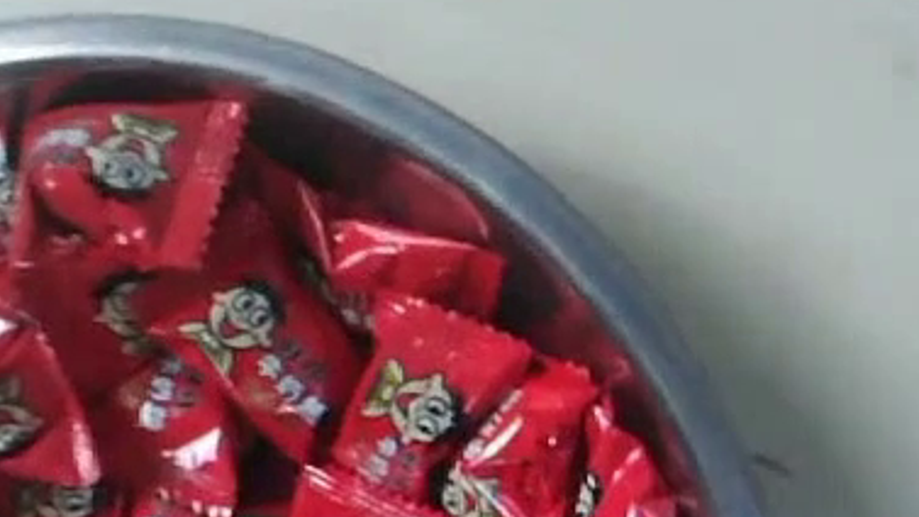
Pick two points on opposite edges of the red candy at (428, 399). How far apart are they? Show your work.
Real span: about 3.1 cm
Edge pixels: (394, 490), (460, 317)
Apparent span = sqrt((460 - 394)^2 + (490 - 317)^2) = 185 px
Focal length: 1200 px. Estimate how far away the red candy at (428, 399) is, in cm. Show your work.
Distance = focal length * real span / apparent span = 1200 * 3.1 / 185 = 20.1 cm
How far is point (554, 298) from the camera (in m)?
0.185
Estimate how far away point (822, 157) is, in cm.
20.8
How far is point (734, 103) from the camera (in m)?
0.212
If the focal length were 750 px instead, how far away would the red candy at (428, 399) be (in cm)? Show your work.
Distance = focal length * real span / apparent span = 750 * 3.1 / 185 = 12.6 cm
